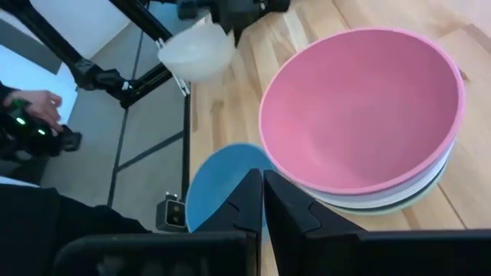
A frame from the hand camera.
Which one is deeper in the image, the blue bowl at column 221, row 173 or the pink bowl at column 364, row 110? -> The blue bowl
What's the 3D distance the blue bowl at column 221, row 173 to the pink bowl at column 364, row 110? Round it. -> Around 23 cm
